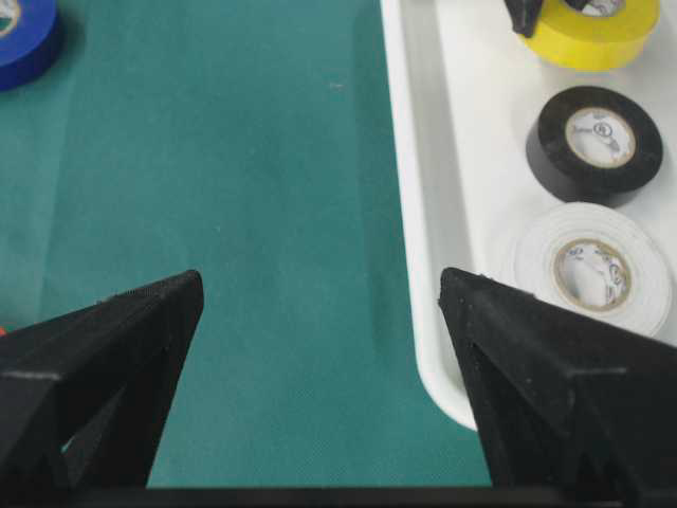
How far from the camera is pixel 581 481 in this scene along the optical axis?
0.306 ft

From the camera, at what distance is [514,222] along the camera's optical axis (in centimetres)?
34.7

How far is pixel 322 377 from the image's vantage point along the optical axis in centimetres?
30.6

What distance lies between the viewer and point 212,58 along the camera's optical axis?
1.226ft

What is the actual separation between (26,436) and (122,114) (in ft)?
0.975

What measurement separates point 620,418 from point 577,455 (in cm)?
1.5

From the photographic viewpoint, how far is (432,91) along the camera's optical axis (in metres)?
0.376

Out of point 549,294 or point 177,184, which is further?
point 177,184

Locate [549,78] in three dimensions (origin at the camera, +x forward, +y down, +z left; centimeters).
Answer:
(38.8, -10.5, -12.1)

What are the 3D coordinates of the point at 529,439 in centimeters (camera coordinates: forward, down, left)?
(12.0, 3.1, -3.4)

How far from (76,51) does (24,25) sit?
0.090 ft

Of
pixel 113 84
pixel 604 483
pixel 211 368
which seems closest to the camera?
pixel 604 483

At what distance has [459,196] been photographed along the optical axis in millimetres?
351

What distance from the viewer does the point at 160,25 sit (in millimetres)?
380

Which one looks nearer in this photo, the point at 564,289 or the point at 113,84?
the point at 564,289

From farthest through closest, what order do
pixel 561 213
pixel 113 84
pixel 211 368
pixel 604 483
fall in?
pixel 113 84, pixel 561 213, pixel 211 368, pixel 604 483

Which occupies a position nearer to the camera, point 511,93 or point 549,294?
point 549,294

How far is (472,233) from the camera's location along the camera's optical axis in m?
0.343

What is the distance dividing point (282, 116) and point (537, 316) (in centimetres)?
26.9

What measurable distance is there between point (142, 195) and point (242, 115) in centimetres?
6.8

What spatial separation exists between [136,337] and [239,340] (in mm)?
193

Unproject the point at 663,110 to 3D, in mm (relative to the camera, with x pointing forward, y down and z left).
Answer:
(385, -87, -185)

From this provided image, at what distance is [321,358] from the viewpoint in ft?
1.014
